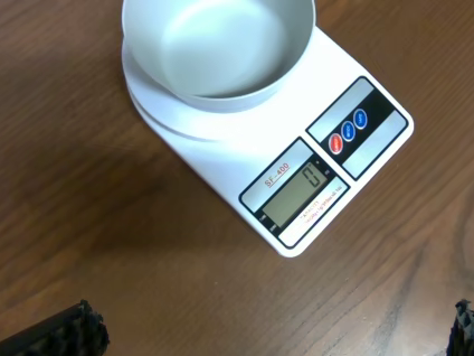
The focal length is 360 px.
By how much should the gripper move forward to bring its tips level with the scale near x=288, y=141 in m? Just the number.
Answer:
0.196
How much do the fingers need to go left or right to get in line with the scale in m?
Answer:
0.006 to the right
